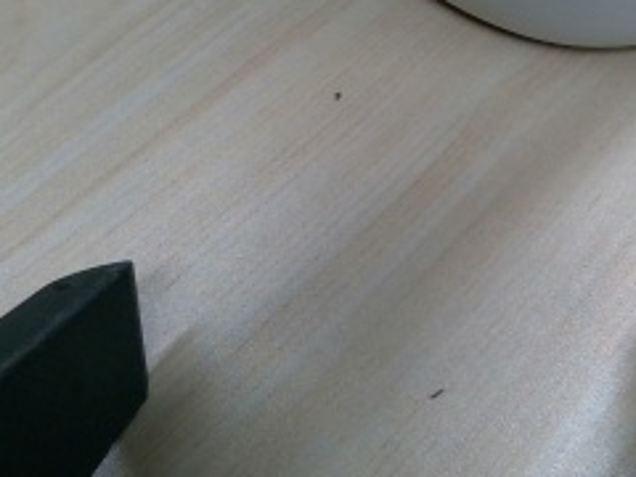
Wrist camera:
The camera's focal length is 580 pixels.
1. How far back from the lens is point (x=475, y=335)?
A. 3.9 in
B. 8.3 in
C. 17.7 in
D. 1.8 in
A
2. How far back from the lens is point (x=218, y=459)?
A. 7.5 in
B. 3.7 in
B
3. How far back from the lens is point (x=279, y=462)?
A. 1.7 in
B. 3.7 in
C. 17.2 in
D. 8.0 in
B
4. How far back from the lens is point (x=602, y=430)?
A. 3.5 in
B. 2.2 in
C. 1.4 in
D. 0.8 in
A
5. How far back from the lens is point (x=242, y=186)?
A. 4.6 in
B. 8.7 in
A
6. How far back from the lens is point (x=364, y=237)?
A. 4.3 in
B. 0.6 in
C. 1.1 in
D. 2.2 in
A
